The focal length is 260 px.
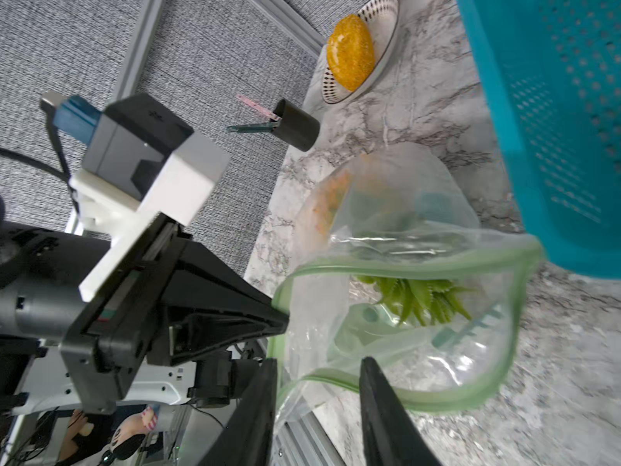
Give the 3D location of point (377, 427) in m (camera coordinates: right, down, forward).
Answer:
(0.018, 0.049, 0.071)

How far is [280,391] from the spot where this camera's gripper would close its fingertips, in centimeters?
8.1

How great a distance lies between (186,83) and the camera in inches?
25.91

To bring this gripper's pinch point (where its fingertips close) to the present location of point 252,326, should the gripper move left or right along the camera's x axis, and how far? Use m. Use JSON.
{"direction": "left", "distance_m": 0.041}

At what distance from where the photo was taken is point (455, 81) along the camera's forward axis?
354mm

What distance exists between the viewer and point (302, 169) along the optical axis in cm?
65.0

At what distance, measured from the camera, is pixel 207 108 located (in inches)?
27.43

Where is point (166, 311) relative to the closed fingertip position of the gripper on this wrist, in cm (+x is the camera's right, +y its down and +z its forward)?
(-8.1, -0.9, 4.8)

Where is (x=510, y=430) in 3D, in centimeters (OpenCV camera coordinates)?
(16.9, 15.5, 21.8)

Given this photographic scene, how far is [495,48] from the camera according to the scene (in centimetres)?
21.4

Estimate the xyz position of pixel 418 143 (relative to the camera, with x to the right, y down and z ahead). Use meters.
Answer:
(0.157, -0.123, 0.372)

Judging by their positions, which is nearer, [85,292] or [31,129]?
[85,292]

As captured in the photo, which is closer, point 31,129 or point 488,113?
point 488,113

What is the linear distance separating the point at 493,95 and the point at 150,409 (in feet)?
3.951

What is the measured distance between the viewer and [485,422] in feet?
0.762

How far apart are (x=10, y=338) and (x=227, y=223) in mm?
641

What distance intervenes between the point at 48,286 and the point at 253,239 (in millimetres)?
684

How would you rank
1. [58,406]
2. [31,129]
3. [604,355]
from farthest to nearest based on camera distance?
[31,129] > [58,406] > [604,355]

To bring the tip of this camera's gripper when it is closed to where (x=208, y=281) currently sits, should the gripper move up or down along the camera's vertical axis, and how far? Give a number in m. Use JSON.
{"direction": "up", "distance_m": 0.021}

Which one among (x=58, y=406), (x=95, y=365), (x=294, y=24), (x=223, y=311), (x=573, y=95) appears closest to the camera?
(x=95, y=365)

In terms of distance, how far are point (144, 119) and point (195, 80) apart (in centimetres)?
69.1

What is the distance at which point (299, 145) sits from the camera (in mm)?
634

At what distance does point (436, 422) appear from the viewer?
0.265 metres

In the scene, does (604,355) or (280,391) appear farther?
(604,355)

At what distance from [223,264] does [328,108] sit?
54.7 centimetres

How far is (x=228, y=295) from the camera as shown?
0.162 m

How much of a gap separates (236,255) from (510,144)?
742 millimetres
